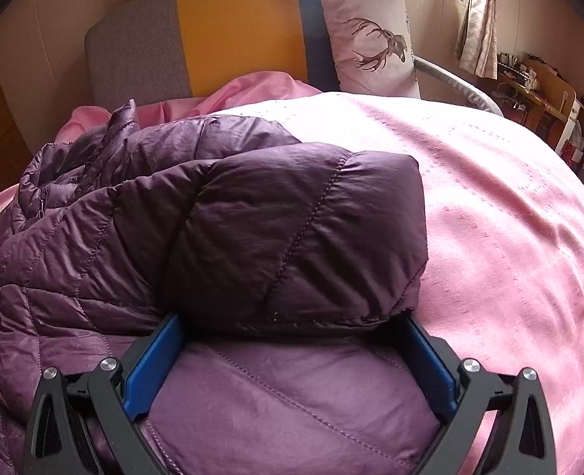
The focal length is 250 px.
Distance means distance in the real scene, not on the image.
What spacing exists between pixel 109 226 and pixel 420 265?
6.30 inches

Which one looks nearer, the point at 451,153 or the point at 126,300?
the point at 126,300

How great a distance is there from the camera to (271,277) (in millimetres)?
92

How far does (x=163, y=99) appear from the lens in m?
0.633

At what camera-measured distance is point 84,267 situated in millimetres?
103

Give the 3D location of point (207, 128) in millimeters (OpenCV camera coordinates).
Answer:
(-59, -77, 154)

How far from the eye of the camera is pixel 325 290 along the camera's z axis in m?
0.090

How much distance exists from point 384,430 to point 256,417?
4.8 centimetres

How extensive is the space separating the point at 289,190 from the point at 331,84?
0.760 m

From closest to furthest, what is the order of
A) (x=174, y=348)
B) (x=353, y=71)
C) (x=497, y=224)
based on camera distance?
(x=174, y=348) < (x=497, y=224) < (x=353, y=71)

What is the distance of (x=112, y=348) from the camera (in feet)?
0.305

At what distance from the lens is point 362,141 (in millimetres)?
180

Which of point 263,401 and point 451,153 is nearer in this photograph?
point 263,401

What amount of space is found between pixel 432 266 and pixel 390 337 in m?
0.047

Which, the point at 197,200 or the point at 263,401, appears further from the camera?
the point at 197,200

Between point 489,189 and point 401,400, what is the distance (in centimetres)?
16.9

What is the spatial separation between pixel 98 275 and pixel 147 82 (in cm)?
79.7

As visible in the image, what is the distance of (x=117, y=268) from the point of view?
105 mm

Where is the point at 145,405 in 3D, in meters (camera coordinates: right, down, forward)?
(-0.053, 0.060, 0.062)

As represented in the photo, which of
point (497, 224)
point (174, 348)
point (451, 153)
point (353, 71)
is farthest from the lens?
point (353, 71)

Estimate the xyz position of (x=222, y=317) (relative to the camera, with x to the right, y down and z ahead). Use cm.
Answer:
(-2.9, 3.3, 9.5)

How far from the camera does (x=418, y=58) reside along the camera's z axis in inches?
24.41

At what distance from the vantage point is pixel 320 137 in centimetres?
18.5
